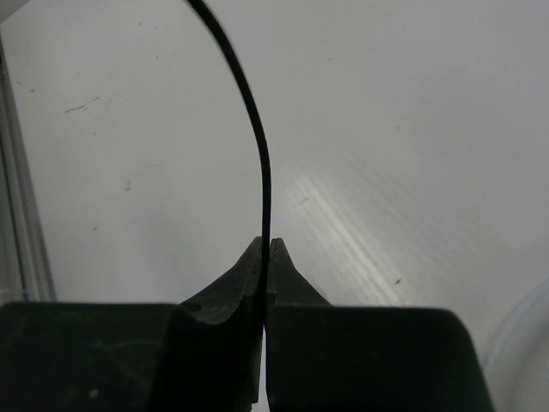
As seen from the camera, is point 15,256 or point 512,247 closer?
point 512,247

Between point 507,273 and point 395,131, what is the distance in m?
0.098

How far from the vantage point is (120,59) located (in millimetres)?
333

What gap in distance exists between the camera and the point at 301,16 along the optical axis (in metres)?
0.271

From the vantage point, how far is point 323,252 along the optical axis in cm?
19.2

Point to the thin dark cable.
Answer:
[259, 144]

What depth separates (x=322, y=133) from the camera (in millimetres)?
222

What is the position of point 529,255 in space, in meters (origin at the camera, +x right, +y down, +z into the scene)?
(0.121, 0.024, 0.157)

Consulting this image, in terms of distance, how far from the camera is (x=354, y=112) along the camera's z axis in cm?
22.0

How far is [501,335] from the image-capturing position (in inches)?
5.06

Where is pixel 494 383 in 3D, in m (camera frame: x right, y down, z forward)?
(0.082, 0.066, 0.124)

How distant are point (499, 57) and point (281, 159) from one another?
0.147 meters

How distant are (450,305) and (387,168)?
0.266ft

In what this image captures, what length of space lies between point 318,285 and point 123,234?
14.9 centimetres

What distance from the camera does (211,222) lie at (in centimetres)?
22.5

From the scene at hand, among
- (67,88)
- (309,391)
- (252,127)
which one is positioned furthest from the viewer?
(67,88)

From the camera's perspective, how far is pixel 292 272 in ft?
0.335

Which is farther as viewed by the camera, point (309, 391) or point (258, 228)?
point (258, 228)
